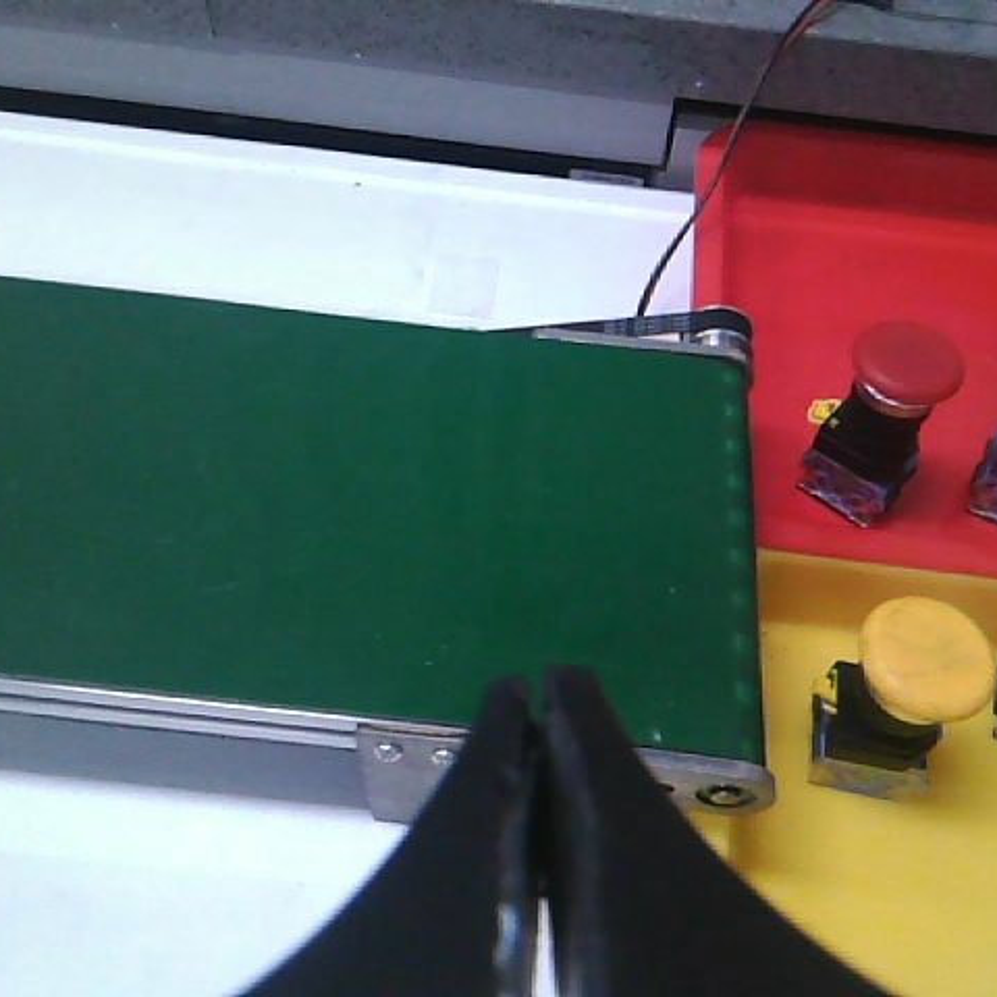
Query: What's the z-distance of the red tray from the camera? Answer in inches.
Result: 20.4 in
Query: Planning a pinch grasp: is the round yellow mushroom-cap push button at (927, 659) narrower than the 0.66 in finger gap?
Result: no
Query: What is the depth value of the round yellow mushroom-cap push button at (927, 659)? Answer in inches.
Result: 11.3 in
